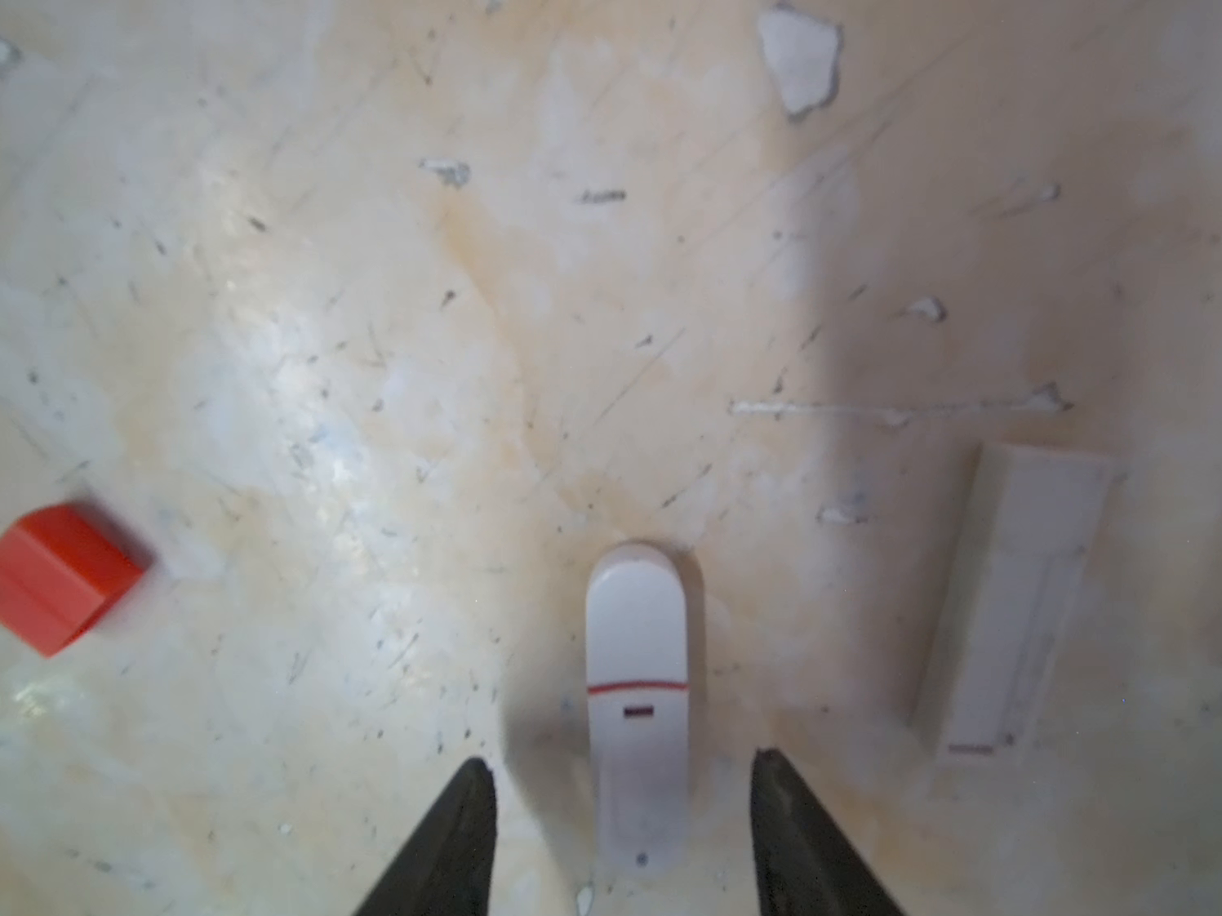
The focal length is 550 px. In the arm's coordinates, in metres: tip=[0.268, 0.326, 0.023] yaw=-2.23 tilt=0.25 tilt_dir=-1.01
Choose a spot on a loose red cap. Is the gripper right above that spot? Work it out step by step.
Loose red cap: pixel (55, 576)
Where the gripper would land: (621, 763)
Gap right in the image: about -0.088 m
Gap up in the image: about 0.037 m
Image right, in the arm's axes = (cos(yaw), sin(yaw)) = (cos(-2.23), sin(-2.23)) = (-0.612, -0.790)
Image up, in the arm's axes = (-sin(yaw), cos(yaw)) = (0.790, -0.612)
Move = gap right * image right + gap up * image up = -0.088 * (-0.612, -0.790) + 0.037 * (0.790, -0.612) = (0.083, 0.047) m
New position = tip + move = (0.268, 0.326) + (0.083, 0.047) = (0.351, 0.373) m
Distance to move = sqrt(0.083^2 + 0.047^2) = 0.095 m
Lined up (within 0.02 m)? 0.095 >= 0.02, so no
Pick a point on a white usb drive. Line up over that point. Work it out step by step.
White usb drive: pixel (637, 627)
Where the gripper would land: (621, 763)
Gap right in the image: about 0.002 m
Gap up in the image: about 0.025 m
Image right, in the arm's axes = (cos(yaw), sin(yaw)) = (cos(-2.23), sin(-2.23)) = (-0.612, -0.790)
Image up, in the arm's axes = (-sin(yaw), cos(yaw)) = (0.790, -0.612)
Move = gap right * image right + gap up * image up = 0.002 * (-0.612, -0.790) + 0.025 * (0.790, -0.612) = (0.019, -0.017) m
New position = tip + move = (0.268, 0.326) + (0.019, -0.017) = (0.287, 0.309) m
Distance to move = sqrt(0.019^2 + (-0.017)^2) = 0.025 m
Lined up already (within 0.02 m)? 0.025 >= 0.02, so no
